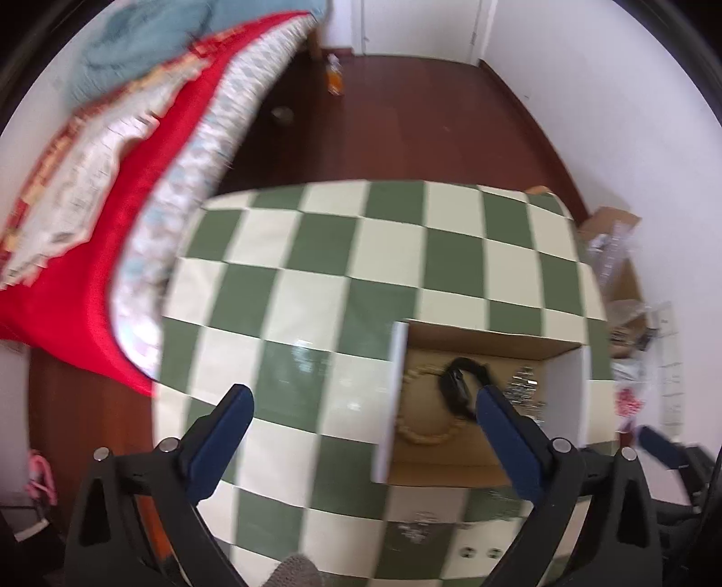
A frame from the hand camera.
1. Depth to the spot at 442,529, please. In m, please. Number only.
0.204
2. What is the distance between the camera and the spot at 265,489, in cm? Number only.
22.1
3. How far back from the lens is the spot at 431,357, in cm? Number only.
26.3
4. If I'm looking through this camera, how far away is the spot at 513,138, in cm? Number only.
105.6
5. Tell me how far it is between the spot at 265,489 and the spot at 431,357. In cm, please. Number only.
21.6
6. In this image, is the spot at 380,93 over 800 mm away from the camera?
Yes
